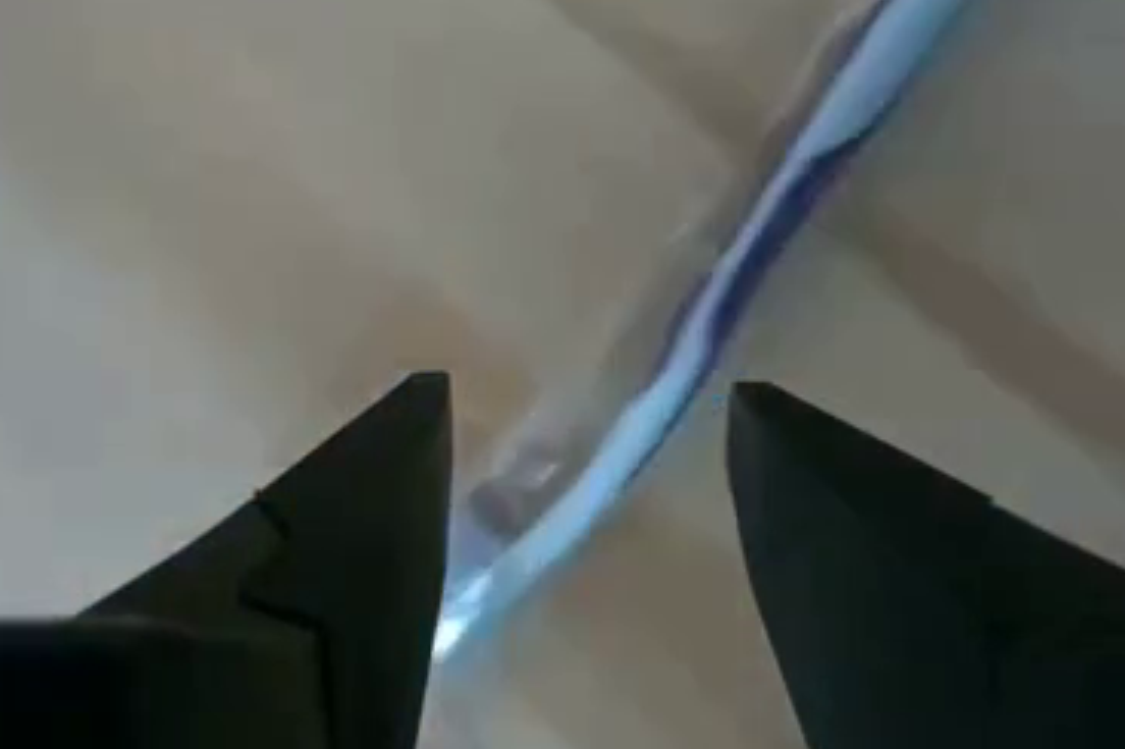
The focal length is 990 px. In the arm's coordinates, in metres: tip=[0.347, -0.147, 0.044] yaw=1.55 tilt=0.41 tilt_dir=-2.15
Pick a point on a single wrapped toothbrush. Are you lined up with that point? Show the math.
Single wrapped toothbrush: at (836, 157)
Where the gripper would land: (649, 355)
Offset right in the picture ≈ 0.023 m
Offset up in the picture ≈ 0.027 m
Picture right, in the arm's axes = (cos(yaw), sin(yaw)) = (cos(1.55), sin(1.55)) = (0.021, 1.000)
Picture up, in the arm's axes = (-sin(yaw), cos(yaw)) = (-1.000, 0.021)
Move = offset right * picture right + offset up * picture up = 0.023 * (0.021, 1.000) + 0.027 * (-1.000, 0.021) = (-0.027, 0.024) m
New position = tip + move = (0.347, -0.147) + (-0.027, 0.024) = (0.320, -0.123) m
Distance to move = sqrt((-0.027)^2 + 0.024^2) = 0.036 m
Lined up (within 0.02 m)? 0.036 >= 0.02, so no
